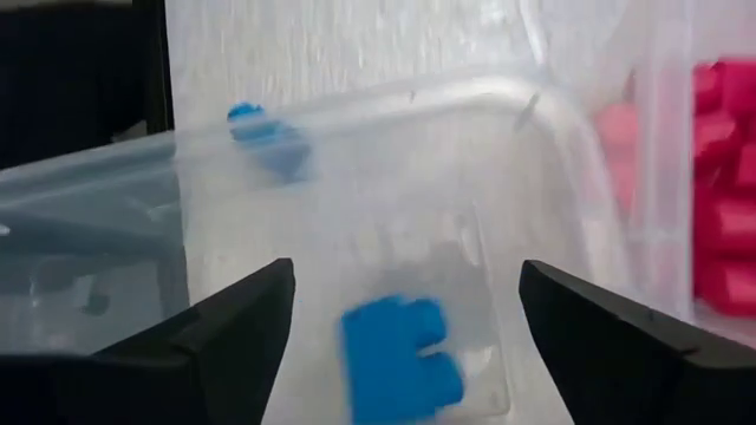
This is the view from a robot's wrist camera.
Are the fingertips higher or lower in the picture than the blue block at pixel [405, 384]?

Higher.

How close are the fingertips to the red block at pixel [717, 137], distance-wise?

20.3 centimeters.

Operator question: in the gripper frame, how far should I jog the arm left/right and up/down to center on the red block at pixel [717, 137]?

17.1 centimeters to the right / 2.2 centimeters up.

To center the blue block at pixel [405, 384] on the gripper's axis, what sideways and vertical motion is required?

0.7 centimeters to the right / 11.8 centimeters down.

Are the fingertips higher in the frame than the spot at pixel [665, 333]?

Yes.

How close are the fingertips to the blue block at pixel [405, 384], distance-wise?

14.3 centimeters.

